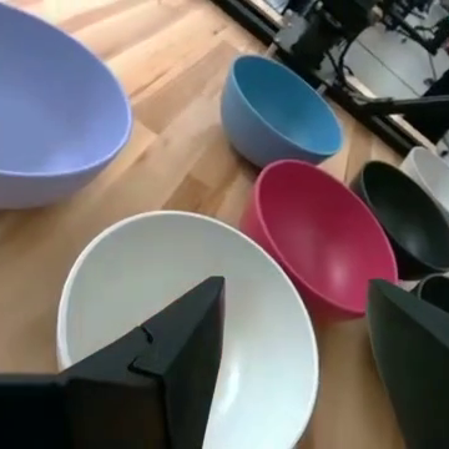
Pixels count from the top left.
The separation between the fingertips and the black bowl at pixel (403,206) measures 45.0 cm.
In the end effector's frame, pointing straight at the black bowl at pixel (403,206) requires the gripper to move down.
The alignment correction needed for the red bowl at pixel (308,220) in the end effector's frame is 3.3 cm right and 7.9 cm down.
